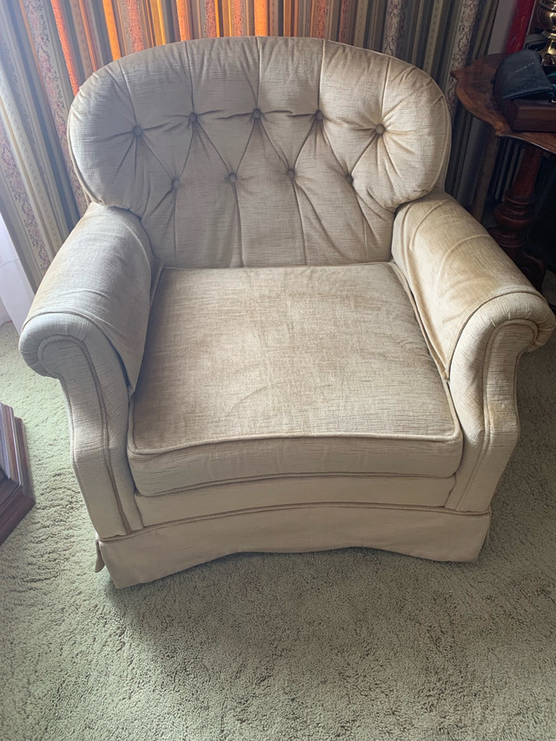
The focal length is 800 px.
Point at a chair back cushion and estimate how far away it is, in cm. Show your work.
Position in the image: (261, 148)
Opposite edges: (71, 143), (446, 154)
Span in pixels = sqrt((446 - 71)**2 + (154 - 143)**2) = 375 px
Physical span ~ 74.9 cm
Distance from the camera = focal length * physical span / span in pixels = 800 * 74.9 / 375 = 159.8 cm
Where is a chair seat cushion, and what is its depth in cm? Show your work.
Position in the image: (287, 380)
Opposite edges: (138, 382), (440, 380)
Span in pixels = sqrt((440 - 138)**2 + (382 - 380)**2) = 302 px
Physical span ~ 51.7 cm
Distance from the camera = focal length * physical span / span in pixels = 800 * 51.7 / 302 = 137.0 cm
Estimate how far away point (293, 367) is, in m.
1.395
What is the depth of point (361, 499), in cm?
141.9
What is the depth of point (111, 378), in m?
1.298
